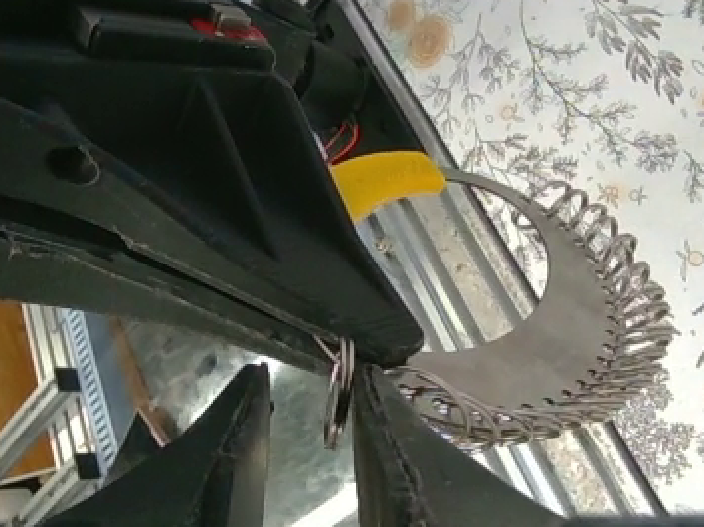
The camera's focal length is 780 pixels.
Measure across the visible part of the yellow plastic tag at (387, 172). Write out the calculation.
Actual span ≈ 1.5 cm
Edge pixels: (381, 154), (396, 199)
Apparent span = √((396 - 381)² + (199 - 154)²) = 47 px
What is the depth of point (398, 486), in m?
0.08
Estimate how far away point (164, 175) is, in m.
0.17
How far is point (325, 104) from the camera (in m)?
0.58
